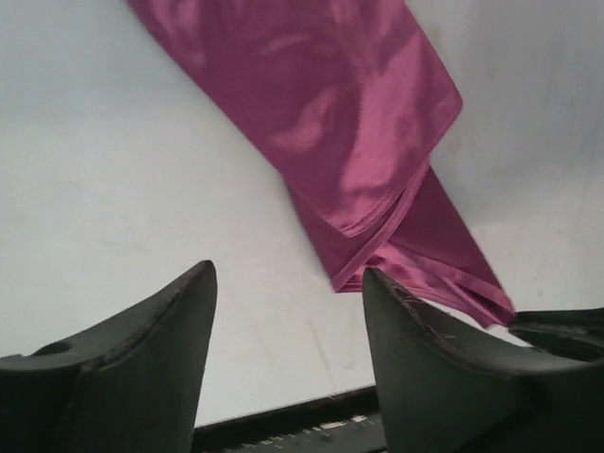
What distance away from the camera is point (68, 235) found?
223 mm

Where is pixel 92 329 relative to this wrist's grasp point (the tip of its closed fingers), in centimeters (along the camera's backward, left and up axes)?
(6.2, 4.0, -0.4)

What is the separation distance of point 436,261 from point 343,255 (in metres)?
0.063

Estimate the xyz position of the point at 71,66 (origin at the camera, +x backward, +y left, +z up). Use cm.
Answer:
(-20.2, 11.8, 8.2)

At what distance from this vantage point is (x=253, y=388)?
29.6 centimetres

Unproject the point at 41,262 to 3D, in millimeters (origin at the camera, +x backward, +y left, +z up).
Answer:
(-222, 146, -20)

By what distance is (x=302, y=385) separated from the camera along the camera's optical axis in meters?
0.311

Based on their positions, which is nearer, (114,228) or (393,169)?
(114,228)

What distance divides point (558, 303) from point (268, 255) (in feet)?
0.990

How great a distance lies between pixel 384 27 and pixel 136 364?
0.249 m

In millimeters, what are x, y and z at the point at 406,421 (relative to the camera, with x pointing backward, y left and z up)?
(-90, -23, -43)

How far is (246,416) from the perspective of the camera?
11.87 inches

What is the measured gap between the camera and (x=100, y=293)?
238 mm

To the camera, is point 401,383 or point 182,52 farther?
point 182,52

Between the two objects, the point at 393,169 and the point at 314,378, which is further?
the point at 314,378

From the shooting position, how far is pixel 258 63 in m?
0.234

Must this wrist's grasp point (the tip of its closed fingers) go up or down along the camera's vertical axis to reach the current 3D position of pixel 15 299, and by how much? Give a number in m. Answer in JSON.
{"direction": "down", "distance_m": 0.023}

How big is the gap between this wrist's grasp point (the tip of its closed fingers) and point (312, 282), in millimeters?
142

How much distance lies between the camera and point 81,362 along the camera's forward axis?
0.203ft

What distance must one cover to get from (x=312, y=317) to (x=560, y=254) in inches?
9.67

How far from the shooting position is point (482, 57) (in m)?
0.289

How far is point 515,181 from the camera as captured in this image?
0.332 m

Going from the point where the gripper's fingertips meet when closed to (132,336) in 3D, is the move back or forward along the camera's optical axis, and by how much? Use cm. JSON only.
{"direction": "back", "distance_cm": 6.8}

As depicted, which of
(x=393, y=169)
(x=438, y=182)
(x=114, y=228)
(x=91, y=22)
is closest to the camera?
(x=91, y=22)

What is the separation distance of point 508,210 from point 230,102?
24.2 cm

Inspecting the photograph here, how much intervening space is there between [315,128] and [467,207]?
0.145 m

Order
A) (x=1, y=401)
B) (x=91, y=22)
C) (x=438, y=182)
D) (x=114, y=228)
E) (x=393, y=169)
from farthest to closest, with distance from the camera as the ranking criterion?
(x=438, y=182), (x=393, y=169), (x=114, y=228), (x=91, y=22), (x=1, y=401)
